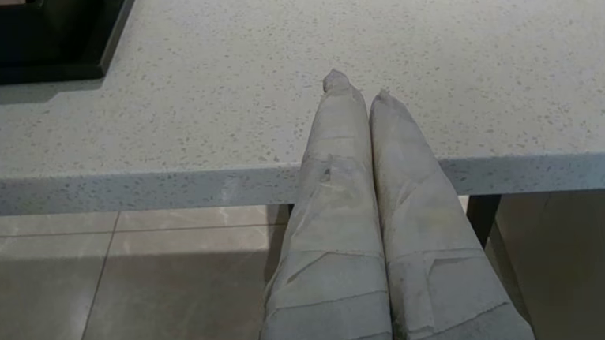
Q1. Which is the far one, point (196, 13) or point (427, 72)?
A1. Point (196, 13)

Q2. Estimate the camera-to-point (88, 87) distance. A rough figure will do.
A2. 378 millimeters

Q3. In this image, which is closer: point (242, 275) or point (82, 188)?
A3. Point (82, 188)

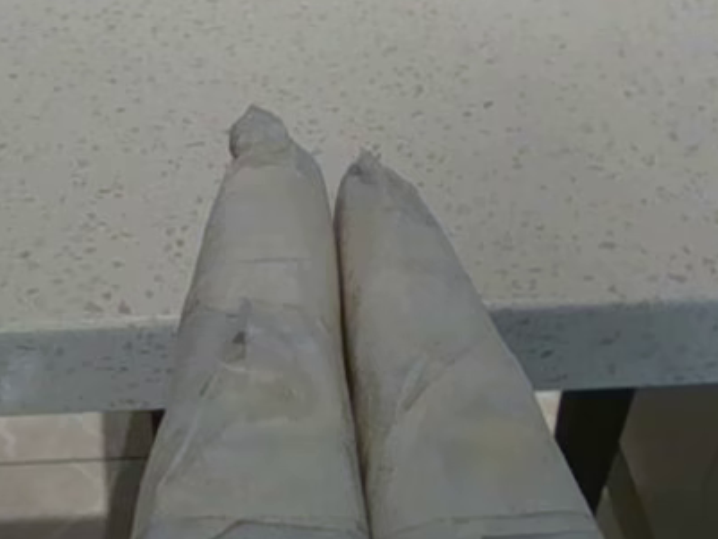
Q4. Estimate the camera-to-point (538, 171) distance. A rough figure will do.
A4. 369 millimeters

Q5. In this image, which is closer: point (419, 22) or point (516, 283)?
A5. Point (516, 283)

